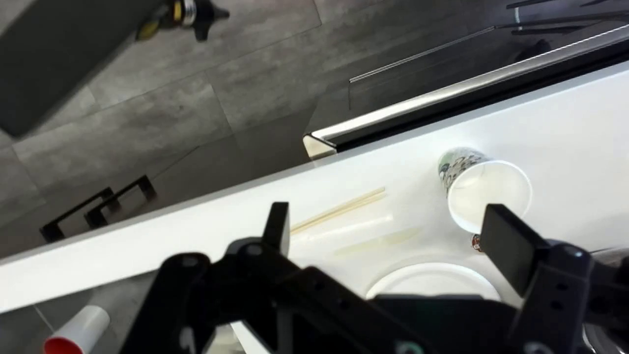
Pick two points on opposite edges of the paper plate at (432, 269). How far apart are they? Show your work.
Actual size ≈ 16.2 cm
Edges: (379, 279), (489, 282)
Size in the image = √((489 - 379)² + (282 - 279)²) = 110 px
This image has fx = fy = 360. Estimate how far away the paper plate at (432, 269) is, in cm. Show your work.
Distance = focal length · actual size / size in the image = 360 · 16.2 / 110 = 53.0 cm
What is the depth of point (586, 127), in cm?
46.7
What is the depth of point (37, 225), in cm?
79.4
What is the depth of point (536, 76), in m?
0.495
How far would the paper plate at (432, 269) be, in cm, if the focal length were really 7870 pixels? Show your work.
Distance = focal length · actual size / size in the image = 7870 · 16.2 / 110 = 1159.0 cm
